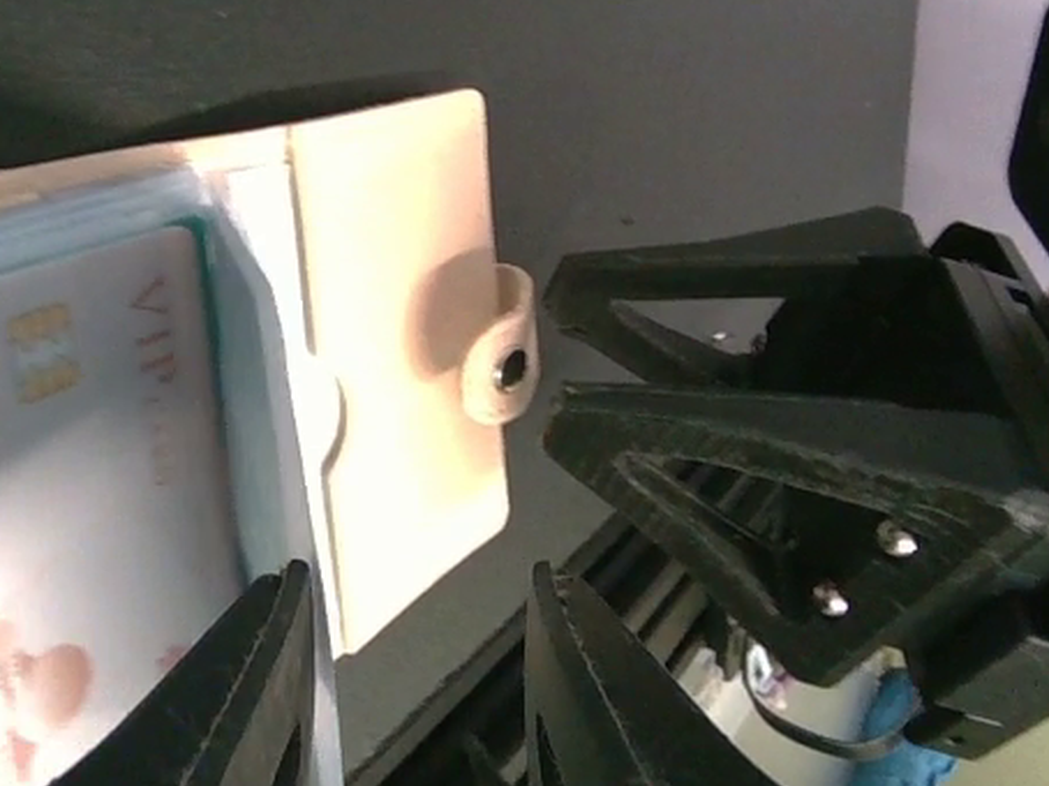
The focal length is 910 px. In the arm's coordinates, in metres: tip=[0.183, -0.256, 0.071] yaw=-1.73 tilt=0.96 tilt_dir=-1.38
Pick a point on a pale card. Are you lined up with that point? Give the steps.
Pale card: at (21, 486)
Where the gripper would land if lowered straight down: (122, 505)
Gap right in the image ≈ -0.015 m
Gap up in the image ≈ 0.007 m
Image right, in the arm's axes = (cos(yaw), sin(yaw)) = (cos(-1.73), sin(-1.73)) = (-0.159, -0.987)
Image up, in the arm's axes = (-sin(yaw), cos(yaw)) = (0.987, -0.159)
Move = gap right × image right + gap up × image up = -0.015 × (-0.159, -0.987) + 0.007 × (0.987, -0.159) = (0.009, 0.014) m
Target = tip + move = (0.183, -0.256) + (0.009, 0.014) = (0.192, -0.242) m
Length of the move = √(0.009² + 0.014²) = 0.017 m
Lined up (within 0.02 m)? 0.017 < 0.02, so yes
